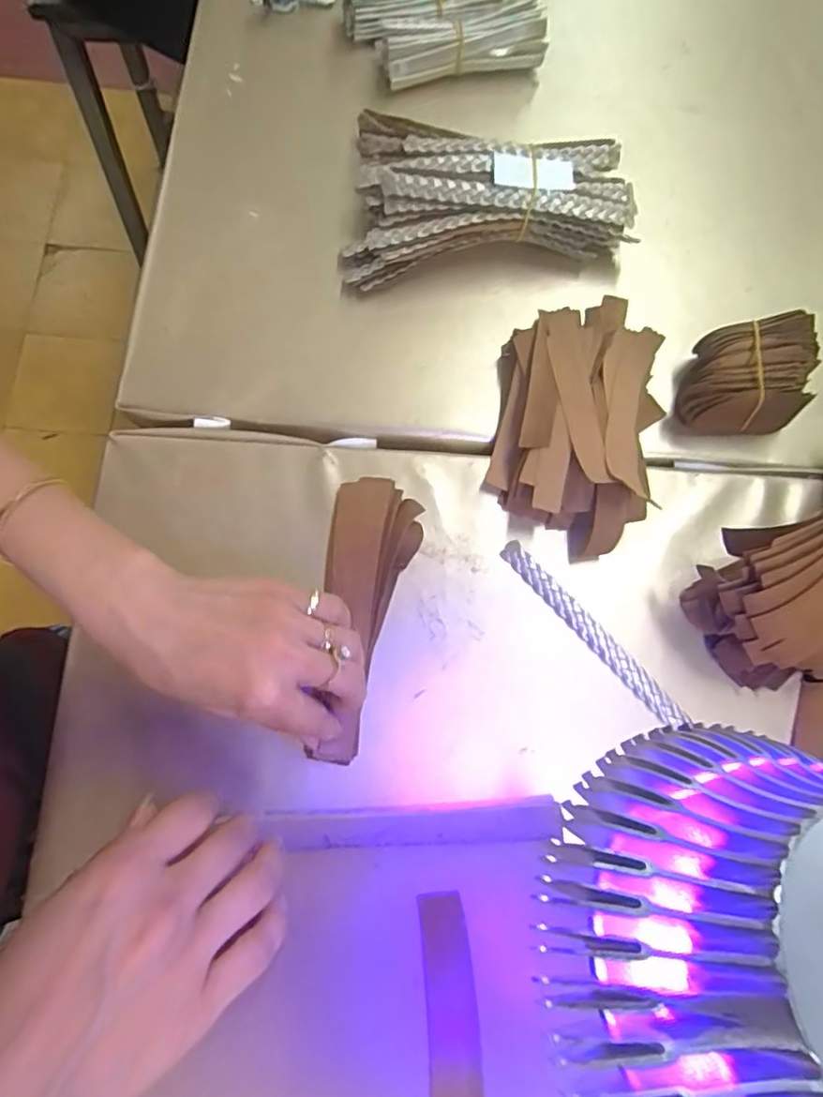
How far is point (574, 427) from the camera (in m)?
0.364
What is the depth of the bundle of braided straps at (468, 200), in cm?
42.1
